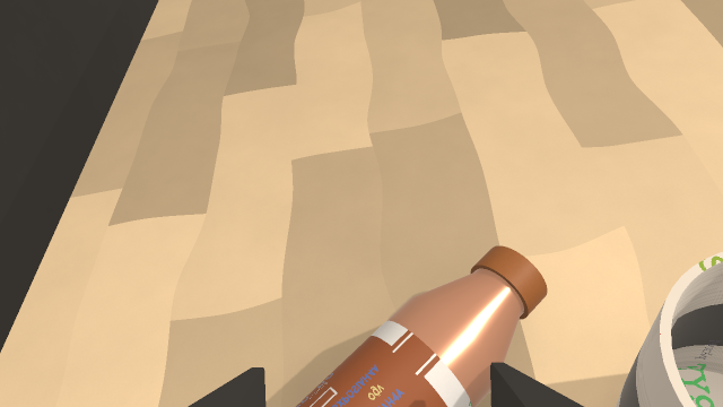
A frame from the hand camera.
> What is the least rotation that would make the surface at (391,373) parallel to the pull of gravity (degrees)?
87°
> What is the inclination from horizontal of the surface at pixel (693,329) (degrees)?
89°
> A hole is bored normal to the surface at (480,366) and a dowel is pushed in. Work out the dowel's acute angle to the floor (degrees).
35°
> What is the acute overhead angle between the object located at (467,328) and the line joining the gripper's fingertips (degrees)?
42°
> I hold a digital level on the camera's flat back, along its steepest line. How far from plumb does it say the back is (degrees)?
48°
